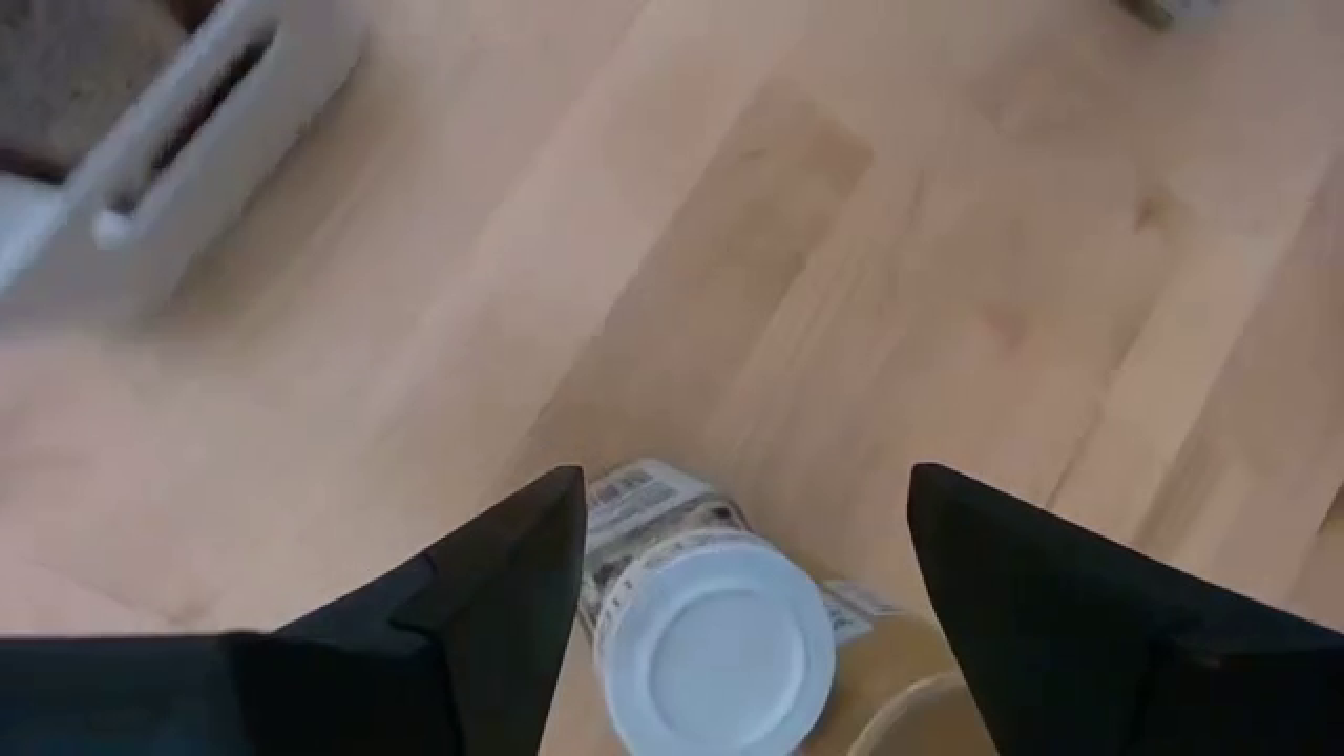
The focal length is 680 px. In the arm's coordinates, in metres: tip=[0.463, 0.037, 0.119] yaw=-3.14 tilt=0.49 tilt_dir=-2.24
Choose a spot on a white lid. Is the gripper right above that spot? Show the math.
White lid: pixel (717, 641)
Going straight down, the gripper lands at: (597, 453)
Error right in the picture ≈ 0.000 m
Error up in the picture ≈ -0.026 m
Picture right, in the arm's axes = (cos(yaw), sin(yaw)) = (cos(-3.14), sin(-3.14)) = (-1.000, -0.002)
Picture up, in the arm's axes = (-sin(yaw), cos(yaw)) = (0.002, -1.000)
Move = error right · picture right + error up · picture up = 0.000 · (-1.000, -0.002) + (-0.026) · (0.002, -1.000) = (0.000, 0.026) m
Goal = tip + move = (0.463, 0.037) + (0.000, 0.026) = (0.463, 0.063) m
Distance to move = √(0.000² + 0.026²) = 0.026 m
Lined up (within 0.02 m)? 0.026 ≥ 0.02, so no
